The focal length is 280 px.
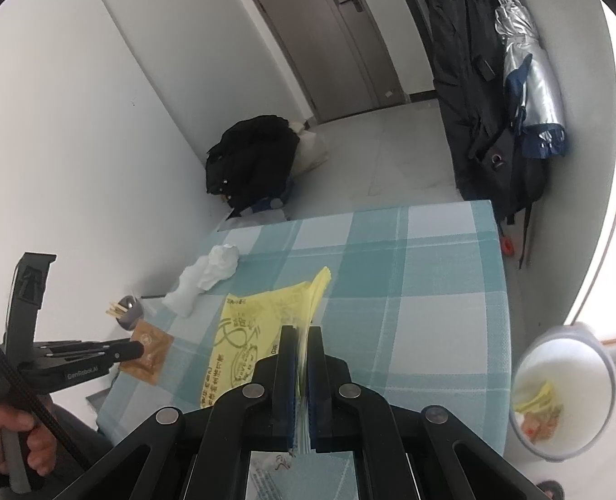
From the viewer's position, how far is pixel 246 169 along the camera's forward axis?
3.614 feet

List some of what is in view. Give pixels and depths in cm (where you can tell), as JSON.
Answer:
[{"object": "bin", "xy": [566, 394]}, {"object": "yellow bag", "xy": [249, 337], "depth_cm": 16.2}]

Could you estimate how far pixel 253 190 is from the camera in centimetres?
114.5

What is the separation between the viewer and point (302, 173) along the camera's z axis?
1.596m

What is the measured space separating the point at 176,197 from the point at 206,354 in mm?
1066

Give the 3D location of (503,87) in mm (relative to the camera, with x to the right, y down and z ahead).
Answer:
(240, -203, 237)

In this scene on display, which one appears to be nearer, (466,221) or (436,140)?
(466,221)

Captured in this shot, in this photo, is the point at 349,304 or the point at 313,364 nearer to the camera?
the point at 313,364

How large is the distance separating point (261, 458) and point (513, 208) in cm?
49.1

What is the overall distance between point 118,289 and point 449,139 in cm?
112.2

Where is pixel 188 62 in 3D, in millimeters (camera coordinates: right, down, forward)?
(-663, -1066, 1212)

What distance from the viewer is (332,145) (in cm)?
180.4

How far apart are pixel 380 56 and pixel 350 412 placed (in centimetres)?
243.6

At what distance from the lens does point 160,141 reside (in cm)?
107.7

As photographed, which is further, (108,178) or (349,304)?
(108,178)

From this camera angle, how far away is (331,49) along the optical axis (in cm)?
188.2

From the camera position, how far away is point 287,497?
13.9cm

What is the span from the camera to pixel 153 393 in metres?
0.261
